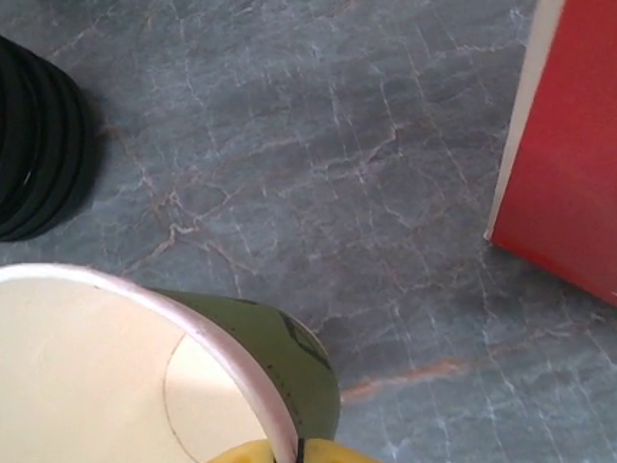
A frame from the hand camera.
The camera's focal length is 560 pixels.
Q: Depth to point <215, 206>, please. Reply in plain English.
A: Close to 25.0 centimetres.
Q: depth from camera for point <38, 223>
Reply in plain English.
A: I'd estimate 24.7 centimetres.
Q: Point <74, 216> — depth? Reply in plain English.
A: Point <74, 216> sits about 27.0 centimetres away.
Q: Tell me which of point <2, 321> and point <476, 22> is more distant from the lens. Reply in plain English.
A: The more distant is point <476, 22>.
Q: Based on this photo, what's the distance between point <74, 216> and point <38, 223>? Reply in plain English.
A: roughly 2.4 centimetres
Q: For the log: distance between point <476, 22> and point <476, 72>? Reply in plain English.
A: Around 2.1 centimetres, point to point.
